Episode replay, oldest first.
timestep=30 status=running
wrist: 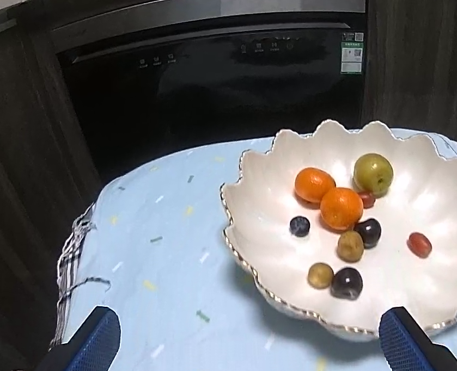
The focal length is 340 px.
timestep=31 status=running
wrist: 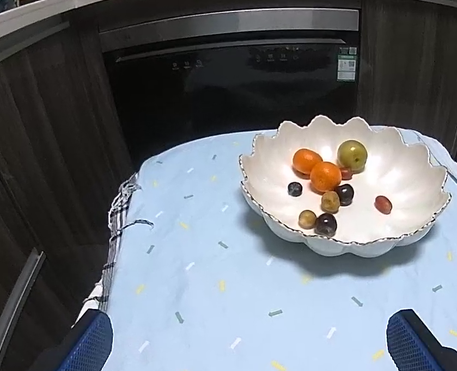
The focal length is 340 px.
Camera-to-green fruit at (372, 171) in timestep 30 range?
Approximately 13.8 inches.
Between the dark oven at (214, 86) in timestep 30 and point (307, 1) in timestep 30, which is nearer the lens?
Point (307, 1) in timestep 30.
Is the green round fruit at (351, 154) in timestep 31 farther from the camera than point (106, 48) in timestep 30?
No.
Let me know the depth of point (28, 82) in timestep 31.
Approximately 20.0 inches.
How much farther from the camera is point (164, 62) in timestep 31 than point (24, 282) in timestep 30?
9.8 inches.
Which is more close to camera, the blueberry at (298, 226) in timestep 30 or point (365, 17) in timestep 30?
The blueberry at (298, 226) in timestep 30.
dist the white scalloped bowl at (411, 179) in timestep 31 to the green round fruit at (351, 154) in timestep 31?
Approximately 3.9 inches.
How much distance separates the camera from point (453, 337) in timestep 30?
Approximately 8.8 inches.
